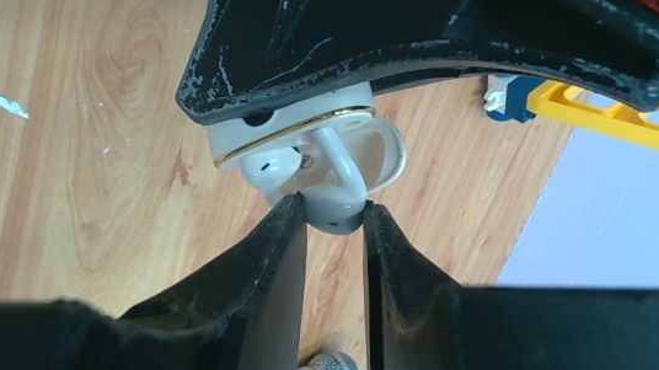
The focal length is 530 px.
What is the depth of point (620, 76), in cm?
8.0
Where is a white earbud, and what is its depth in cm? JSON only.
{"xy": [336, 202], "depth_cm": 13.9}
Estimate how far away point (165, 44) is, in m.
0.251
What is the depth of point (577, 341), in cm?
3.2
